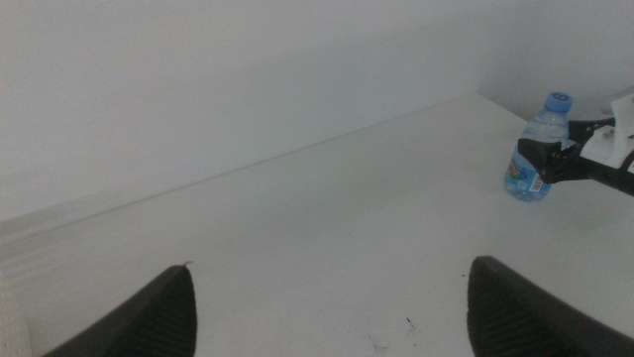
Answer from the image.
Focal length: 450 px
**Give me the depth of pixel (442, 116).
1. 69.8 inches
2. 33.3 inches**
2

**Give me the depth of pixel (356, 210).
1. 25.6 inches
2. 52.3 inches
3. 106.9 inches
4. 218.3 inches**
1

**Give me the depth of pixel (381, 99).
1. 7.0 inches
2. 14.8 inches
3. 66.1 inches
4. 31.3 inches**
4

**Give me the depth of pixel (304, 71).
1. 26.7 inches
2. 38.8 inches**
1

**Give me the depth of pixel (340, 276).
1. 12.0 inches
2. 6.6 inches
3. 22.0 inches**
3

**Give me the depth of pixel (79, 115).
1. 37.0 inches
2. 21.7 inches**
2

